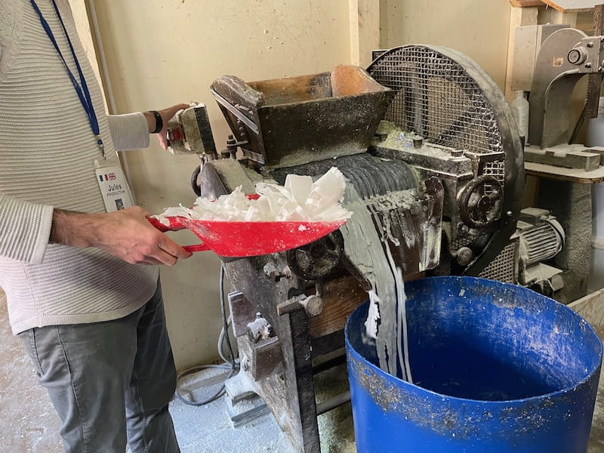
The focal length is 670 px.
<question>Work out how far the name badge seen at (114, 188) is from the camera's viewpoint. Report lengths in cm.</question>
<answer>about 132 centimetres</answer>
<question>Looking at this photo, what's the depth of the red scoop seen at (248, 235) (cm)?</question>
<answer>about 114 centimetres</answer>
<question>If you measured straight from pixel (41, 280) to the red scoop seen at (248, 235) with a ruler, what would you get (cm)?</question>
<answer>about 42 centimetres</answer>
<question>Say which is nearer to the lens: pixel (160, 343) or the machine handwheel seen at (316, 257).</question>
<answer>the machine handwheel seen at (316, 257)</answer>
<question>What distance is pixel (41, 280) from the camera at (cm)?</question>
<answer>about 125 centimetres</answer>
